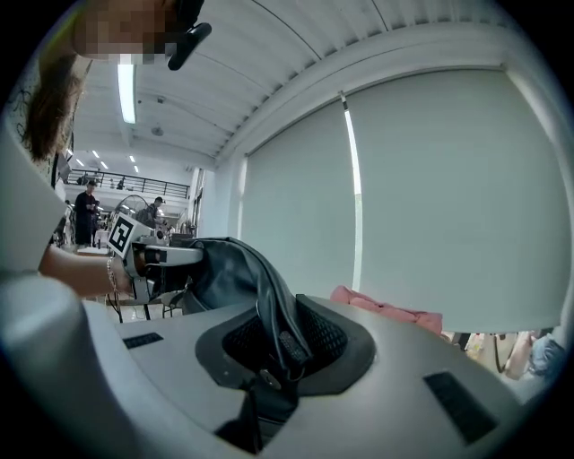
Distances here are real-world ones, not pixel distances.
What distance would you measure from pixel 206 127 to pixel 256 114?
94.1cm

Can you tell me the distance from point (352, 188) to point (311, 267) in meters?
0.692

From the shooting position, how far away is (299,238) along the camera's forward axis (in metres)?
1.203

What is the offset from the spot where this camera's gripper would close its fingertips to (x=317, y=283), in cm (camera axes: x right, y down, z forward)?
(24.4, 38.6, 93.2)

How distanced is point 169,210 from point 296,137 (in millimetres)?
5912

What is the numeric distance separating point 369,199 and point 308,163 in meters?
0.651

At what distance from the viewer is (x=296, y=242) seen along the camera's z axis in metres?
1.217

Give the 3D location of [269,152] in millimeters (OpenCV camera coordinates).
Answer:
(-236, -998, 1619)

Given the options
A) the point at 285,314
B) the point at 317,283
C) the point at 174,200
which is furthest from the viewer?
the point at 174,200

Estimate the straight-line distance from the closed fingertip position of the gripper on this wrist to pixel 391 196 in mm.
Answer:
935

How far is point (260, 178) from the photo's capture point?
1.702m

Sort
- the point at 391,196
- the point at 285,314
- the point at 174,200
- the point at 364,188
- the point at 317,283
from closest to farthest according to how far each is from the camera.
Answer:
the point at 285,314, the point at 391,196, the point at 364,188, the point at 317,283, the point at 174,200

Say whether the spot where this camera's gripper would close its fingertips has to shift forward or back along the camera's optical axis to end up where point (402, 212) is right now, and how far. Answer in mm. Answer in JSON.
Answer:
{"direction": "forward", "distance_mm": 565}

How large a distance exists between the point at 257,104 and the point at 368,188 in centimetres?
175.9

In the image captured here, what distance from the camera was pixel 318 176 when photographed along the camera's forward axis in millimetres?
1100

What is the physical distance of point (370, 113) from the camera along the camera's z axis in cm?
77.5

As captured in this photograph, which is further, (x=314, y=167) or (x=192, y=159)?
(x=192, y=159)

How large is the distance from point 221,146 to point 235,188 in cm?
110.3

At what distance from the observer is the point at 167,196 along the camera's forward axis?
4.498 meters

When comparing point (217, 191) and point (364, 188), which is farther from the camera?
point (217, 191)

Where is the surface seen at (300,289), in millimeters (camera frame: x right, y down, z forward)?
(117, 529, 1140)

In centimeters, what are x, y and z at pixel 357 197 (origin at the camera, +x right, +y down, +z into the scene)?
(48.6, -22.2, 87.3)

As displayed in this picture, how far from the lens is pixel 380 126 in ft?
2.420

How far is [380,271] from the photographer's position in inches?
28.95

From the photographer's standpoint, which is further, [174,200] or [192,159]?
[174,200]

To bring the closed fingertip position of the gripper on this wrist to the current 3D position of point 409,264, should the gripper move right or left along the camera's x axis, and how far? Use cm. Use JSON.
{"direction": "right", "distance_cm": 71.5}

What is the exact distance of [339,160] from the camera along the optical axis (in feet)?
3.186
